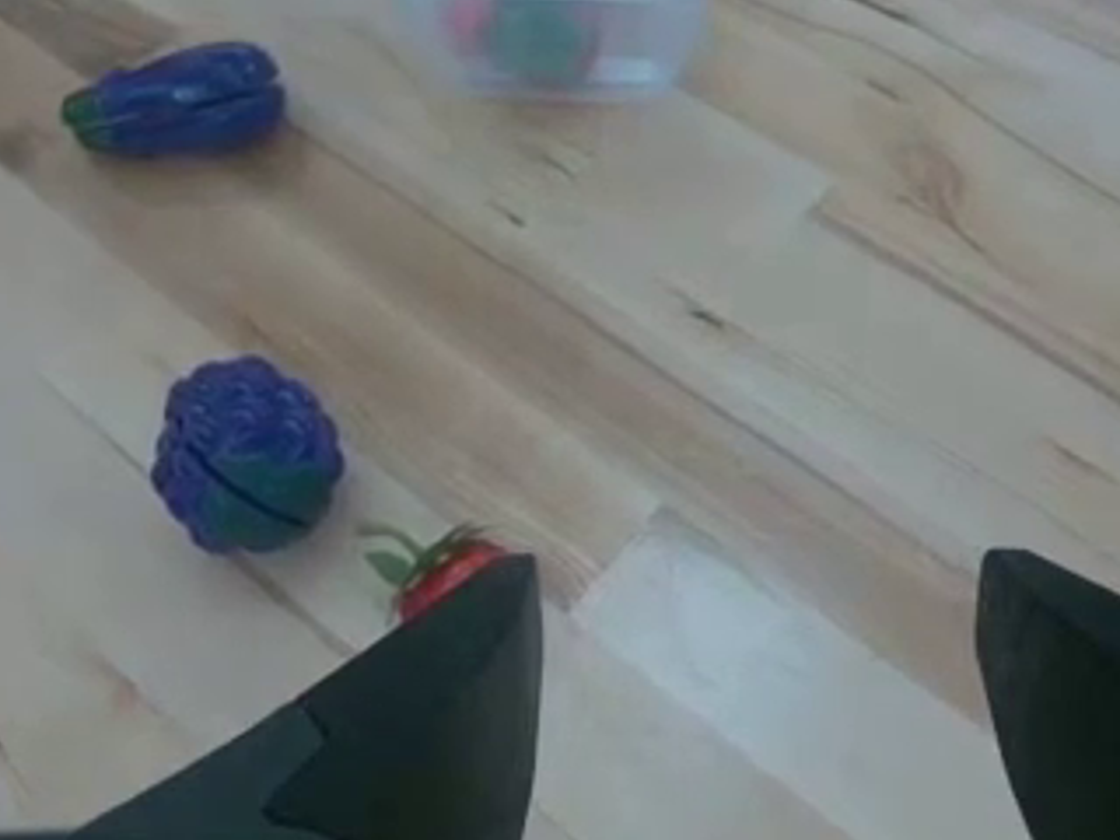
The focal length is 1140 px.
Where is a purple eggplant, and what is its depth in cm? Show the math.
Pixel: (187, 106)
Opposite edges: (76, 133), (277, 82)
Size in the image = sqrt((277 - 76)^2 + (133 - 82)^2) = 207 px
Real size: about 7.1 cm
Depth = focal length * real size / size in the image = 1140 * 7.1 / 207 = 39.1 cm
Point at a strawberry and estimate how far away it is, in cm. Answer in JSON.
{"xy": [460, 544], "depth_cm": 30.2}
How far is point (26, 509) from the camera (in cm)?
33.3
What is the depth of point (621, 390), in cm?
35.7
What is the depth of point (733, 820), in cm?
29.6
